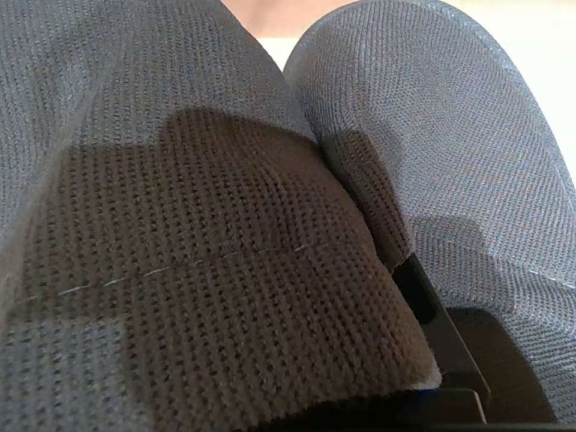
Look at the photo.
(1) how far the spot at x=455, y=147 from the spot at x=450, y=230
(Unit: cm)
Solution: ~3.0 cm
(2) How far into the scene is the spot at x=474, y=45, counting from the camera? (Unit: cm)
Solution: 14.1 cm or so.
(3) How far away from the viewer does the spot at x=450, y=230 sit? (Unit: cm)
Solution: Around 11.4 cm.
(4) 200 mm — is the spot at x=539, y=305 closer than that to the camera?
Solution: Yep.
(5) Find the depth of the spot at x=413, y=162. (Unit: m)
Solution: Approximately 0.121 m.
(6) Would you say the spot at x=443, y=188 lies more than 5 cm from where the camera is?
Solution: Yep.
